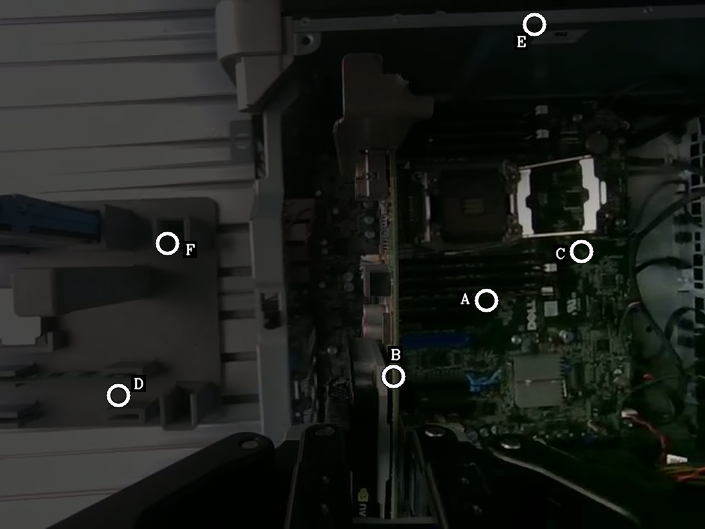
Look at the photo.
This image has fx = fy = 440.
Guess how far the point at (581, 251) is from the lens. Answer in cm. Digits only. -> 38.7
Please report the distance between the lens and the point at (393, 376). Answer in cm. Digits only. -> 13.6
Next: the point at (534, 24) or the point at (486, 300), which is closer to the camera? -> point at (534, 24)
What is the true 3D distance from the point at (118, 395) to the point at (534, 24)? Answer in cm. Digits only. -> 43.4
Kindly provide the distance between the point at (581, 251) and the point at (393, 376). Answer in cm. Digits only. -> 32.0
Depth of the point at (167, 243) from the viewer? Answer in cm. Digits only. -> 37.1
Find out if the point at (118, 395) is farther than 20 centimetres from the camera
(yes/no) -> yes
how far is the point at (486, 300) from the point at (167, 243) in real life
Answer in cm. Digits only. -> 28.3
